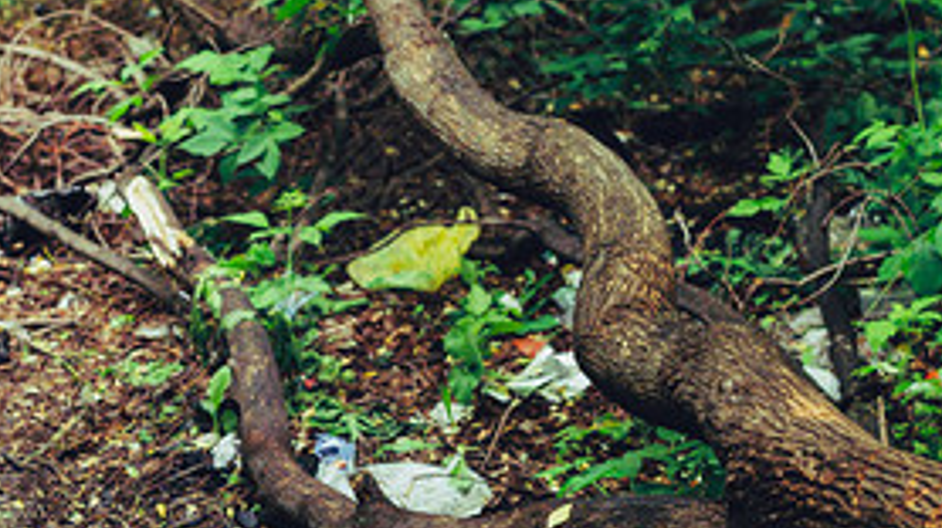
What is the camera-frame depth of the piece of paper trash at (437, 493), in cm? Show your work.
Opposite edges: (371, 476), (493, 494)
Actual span across the line of sight: about 29.8 cm
Apparent span = sqrt((493 - 371)^2 + (494 - 476)^2) = 123 px
Focal length: about 1090 px
Distance from the camera = focal length * actual span / apparent span = 1090 * 29.8 / 123 = 264.1 cm
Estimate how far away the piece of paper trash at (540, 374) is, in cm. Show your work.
Opposite edges: (491, 388), (589, 388)
Actual span across the line of sight: about 27.4 cm
Apparent span = 589 - 491 = 98 px
Distance from the camera = focal length * actual span / apparent span = 1090 * 27.4 / 98 = 304.8 cm
